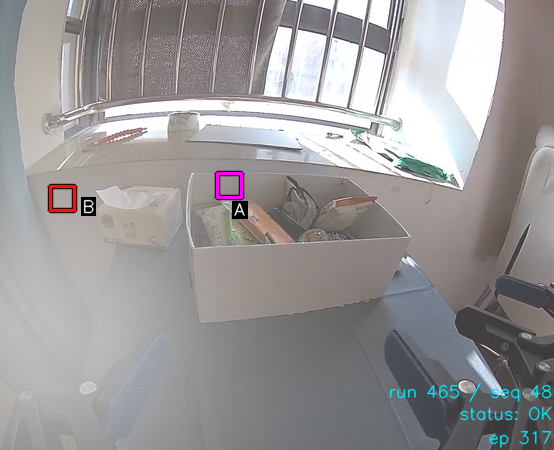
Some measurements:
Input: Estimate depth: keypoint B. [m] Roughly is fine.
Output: 0.44
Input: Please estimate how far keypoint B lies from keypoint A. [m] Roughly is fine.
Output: 0.40
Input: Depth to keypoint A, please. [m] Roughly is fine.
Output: 0.43
